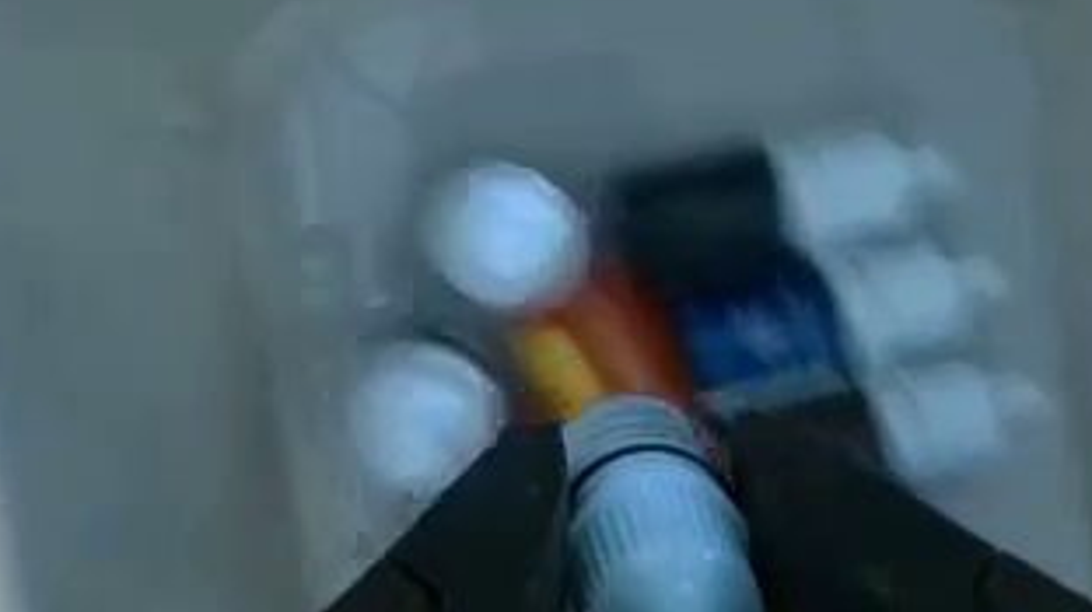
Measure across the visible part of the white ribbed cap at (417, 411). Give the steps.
Actual size ≈ 1.9 cm
Endpoints: (364, 464), (471, 358)
Size in the image = √((471 − 364)² + (464 − 358)²) = 151 px
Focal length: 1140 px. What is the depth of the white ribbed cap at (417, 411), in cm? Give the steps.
Depth = focal length × actual size ÷ size in the image = 1140 × 1.9 ÷ 151 = 14.3 cm
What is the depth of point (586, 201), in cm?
17.0
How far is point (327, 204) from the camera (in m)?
0.171
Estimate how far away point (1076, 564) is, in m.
0.175
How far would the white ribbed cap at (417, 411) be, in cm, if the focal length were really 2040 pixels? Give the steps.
Depth = focal length × actual size ÷ size in the image = 2040 × 1.9 ÷ 151 = 25.7 cm
